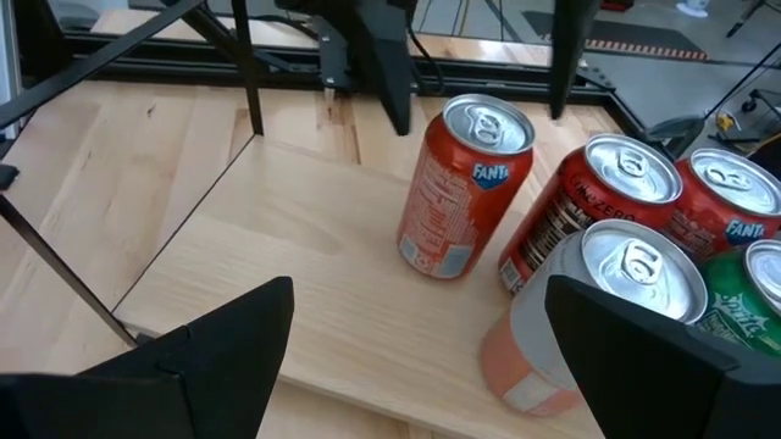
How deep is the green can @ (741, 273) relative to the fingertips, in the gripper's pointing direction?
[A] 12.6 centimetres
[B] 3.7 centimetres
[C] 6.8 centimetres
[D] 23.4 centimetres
C
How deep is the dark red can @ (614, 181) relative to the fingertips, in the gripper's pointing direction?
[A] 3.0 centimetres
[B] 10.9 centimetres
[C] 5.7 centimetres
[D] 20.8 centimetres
B
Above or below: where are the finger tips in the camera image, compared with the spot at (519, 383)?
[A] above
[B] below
A
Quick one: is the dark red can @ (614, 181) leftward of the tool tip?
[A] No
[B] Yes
A
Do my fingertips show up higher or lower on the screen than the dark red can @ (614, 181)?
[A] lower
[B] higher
A
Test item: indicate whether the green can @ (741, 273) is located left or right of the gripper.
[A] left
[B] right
B
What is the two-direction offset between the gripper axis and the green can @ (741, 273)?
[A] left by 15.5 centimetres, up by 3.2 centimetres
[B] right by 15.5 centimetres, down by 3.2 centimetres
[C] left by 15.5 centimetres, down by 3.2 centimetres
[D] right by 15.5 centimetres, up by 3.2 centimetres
B
